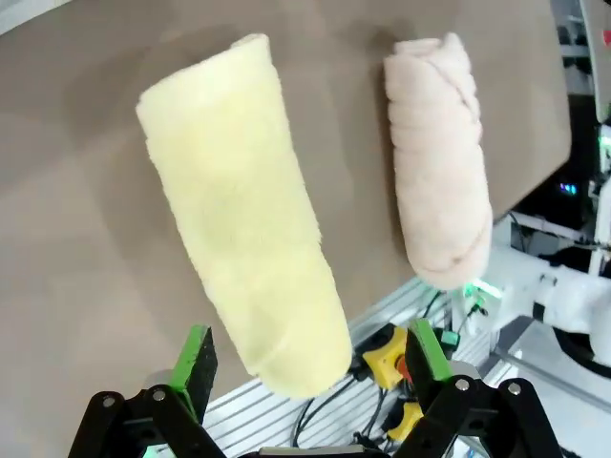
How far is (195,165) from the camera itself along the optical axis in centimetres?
16.1

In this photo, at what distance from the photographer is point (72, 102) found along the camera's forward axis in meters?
0.167

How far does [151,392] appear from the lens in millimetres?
99

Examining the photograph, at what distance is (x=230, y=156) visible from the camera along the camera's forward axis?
0.160 meters

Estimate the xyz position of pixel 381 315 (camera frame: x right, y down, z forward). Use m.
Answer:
(0.128, 0.134, 0.555)

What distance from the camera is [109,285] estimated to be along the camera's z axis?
8.03 inches

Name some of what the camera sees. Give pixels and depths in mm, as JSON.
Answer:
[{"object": "pink towel", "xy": [439, 161], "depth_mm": 250}, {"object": "yellow towel", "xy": [238, 218], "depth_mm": 171}]

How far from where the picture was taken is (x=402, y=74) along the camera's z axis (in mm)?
238

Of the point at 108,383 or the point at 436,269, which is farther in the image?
the point at 436,269

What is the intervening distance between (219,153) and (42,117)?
0.123 metres

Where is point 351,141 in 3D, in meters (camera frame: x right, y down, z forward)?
(0.039, -0.076, 0.274)

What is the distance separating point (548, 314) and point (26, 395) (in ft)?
2.368

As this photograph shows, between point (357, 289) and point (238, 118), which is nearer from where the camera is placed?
point (238, 118)

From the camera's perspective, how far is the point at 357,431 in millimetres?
554

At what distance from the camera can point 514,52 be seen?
0.376 m

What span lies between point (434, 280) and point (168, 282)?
0.221 metres

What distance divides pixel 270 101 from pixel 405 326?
53.1 centimetres

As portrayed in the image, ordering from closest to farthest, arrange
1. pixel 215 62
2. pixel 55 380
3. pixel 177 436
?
pixel 177 436 → pixel 215 62 → pixel 55 380
